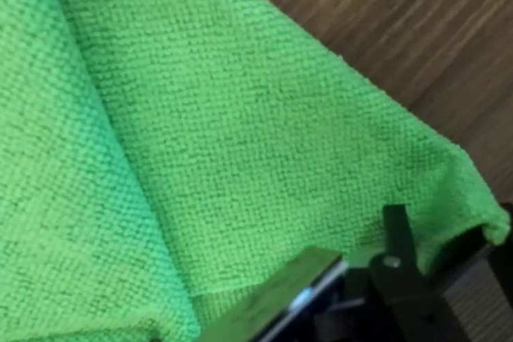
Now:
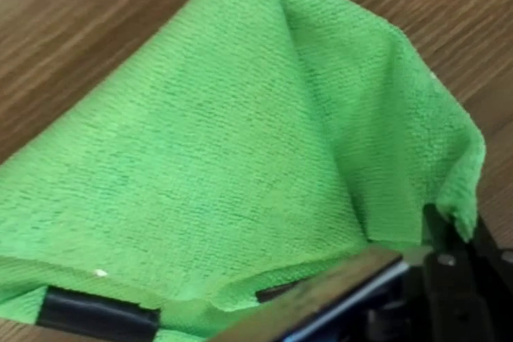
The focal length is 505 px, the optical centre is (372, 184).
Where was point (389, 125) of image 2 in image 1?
moved
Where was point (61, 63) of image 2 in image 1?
out of view
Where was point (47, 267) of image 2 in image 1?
out of view
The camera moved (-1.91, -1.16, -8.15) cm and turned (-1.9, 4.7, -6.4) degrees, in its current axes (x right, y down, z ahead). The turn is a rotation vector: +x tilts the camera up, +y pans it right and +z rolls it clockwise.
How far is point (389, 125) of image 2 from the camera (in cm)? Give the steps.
Same point in image 1: it moved, so can't triangulate
Depth by eye ≈ 20.1 cm
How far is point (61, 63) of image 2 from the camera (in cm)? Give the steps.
Same point in image 1: out of view, so can't triangulate
Depth by eye ≈ 19.7 cm
